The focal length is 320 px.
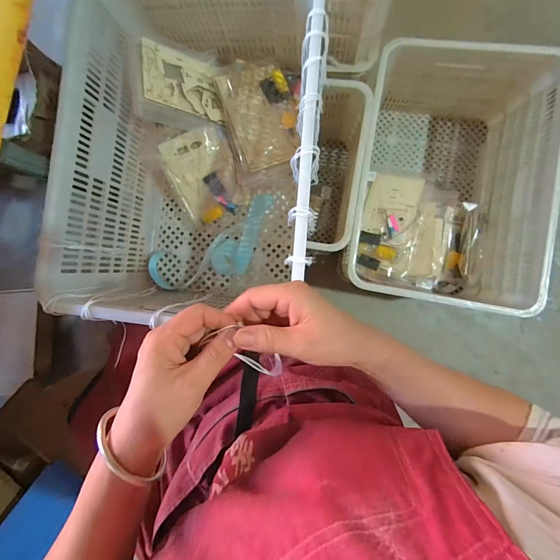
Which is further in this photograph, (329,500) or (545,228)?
(545,228)

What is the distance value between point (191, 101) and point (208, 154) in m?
0.112

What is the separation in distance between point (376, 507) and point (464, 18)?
132.1 centimetres

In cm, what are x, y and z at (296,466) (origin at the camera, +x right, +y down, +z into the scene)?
(1.1, 13.6, 25.4)

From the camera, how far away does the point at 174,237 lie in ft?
2.559

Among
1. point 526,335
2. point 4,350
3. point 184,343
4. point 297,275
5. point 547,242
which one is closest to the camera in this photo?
point 184,343

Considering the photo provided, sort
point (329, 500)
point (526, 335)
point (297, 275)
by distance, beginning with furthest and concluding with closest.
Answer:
point (526, 335) → point (297, 275) → point (329, 500)

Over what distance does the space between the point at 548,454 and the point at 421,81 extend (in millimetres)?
990

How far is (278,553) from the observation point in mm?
219

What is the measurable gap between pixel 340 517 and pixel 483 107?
1.125 meters

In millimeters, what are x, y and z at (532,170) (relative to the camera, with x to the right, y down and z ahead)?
(610, -273, 779)

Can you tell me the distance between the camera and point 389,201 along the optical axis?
34.93 inches

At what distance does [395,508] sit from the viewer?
0.213 metres

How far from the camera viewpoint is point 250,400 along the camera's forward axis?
1.414 feet

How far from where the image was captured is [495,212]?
90.7 cm

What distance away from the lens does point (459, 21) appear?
3.150 feet

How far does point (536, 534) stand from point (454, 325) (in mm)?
939

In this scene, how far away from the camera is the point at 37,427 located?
882 mm

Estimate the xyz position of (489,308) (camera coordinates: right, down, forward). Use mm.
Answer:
(460, 54, 739)

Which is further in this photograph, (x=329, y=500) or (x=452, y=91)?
(x=452, y=91)

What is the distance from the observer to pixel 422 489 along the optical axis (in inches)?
8.76

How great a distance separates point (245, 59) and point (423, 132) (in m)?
0.648

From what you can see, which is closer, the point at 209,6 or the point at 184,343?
the point at 184,343
